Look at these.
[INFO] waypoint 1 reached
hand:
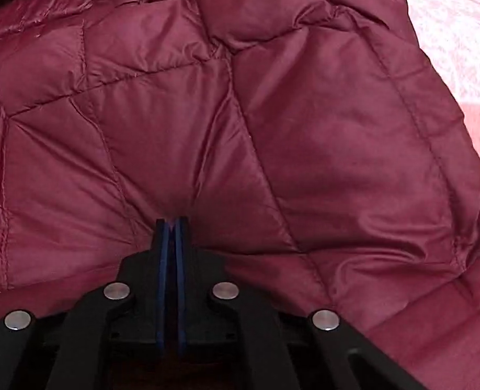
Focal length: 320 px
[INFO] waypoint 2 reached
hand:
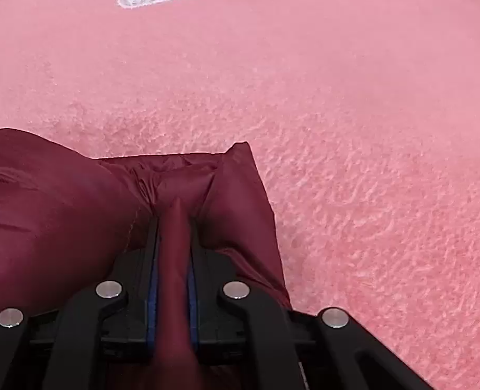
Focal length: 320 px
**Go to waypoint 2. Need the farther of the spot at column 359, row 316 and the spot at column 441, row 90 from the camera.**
The spot at column 441, row 90

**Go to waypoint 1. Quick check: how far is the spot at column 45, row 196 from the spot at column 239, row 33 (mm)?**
107 millimetres

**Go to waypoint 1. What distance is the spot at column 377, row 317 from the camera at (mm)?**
95 millimetres

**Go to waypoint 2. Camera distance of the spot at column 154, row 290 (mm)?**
83 millimetres

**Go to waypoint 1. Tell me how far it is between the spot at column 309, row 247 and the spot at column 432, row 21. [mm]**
198 millimetres

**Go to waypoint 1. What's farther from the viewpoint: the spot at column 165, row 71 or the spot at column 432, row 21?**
The spot at column 432, row 21

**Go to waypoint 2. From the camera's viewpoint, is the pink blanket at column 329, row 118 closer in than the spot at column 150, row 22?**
Yes

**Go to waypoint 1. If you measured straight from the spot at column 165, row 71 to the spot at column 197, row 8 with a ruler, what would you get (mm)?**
41 millimetres

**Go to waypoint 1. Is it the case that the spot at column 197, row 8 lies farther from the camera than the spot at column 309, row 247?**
Yes

